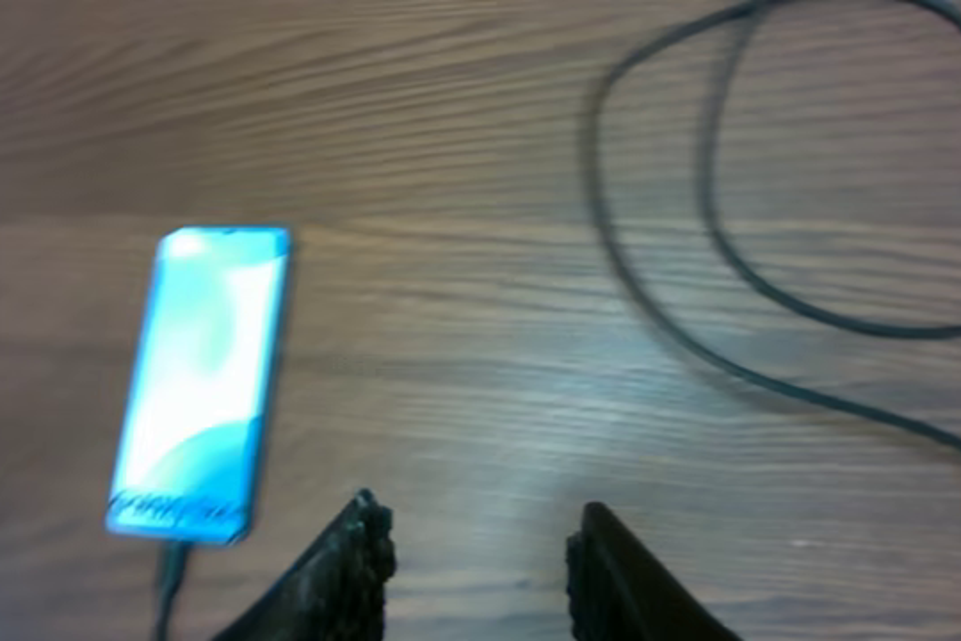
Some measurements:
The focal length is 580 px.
With 81mm more along my pointing direction, would I still be short of the phone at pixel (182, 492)?
Yes
What lateral correction lines the TCP up with the phone? Reply in plain English.
My estimate is 150mm to the left.
